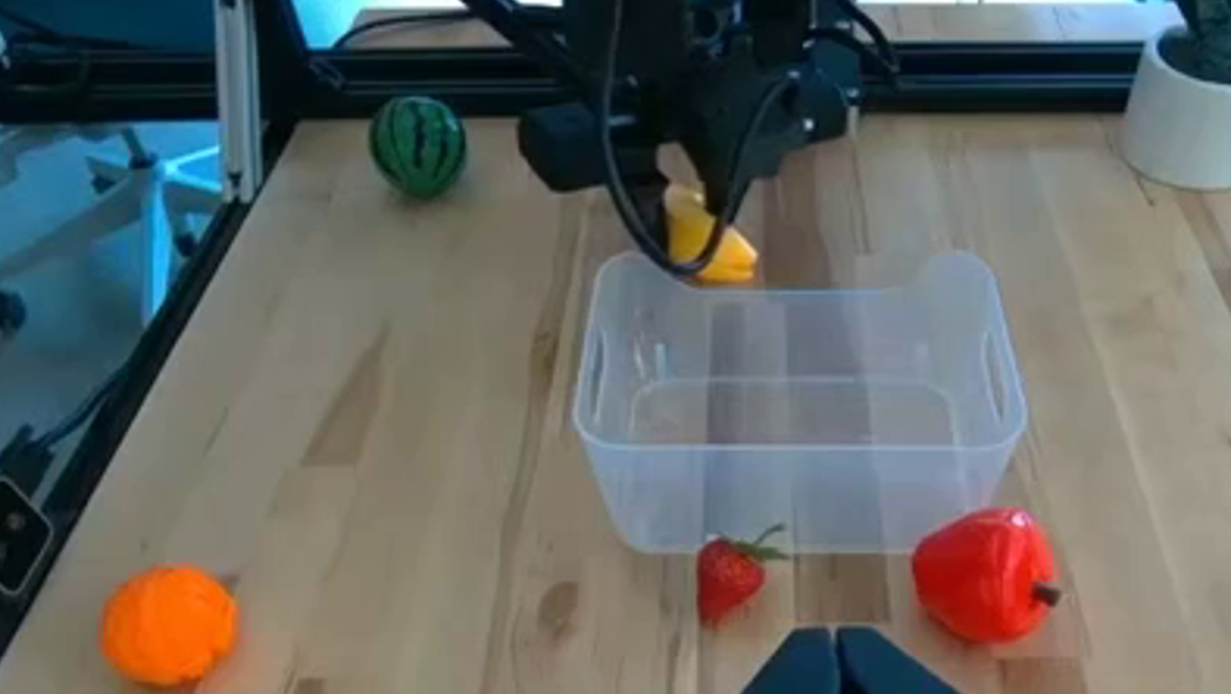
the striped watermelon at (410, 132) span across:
5.9 cm
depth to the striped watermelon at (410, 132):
64.9 cm
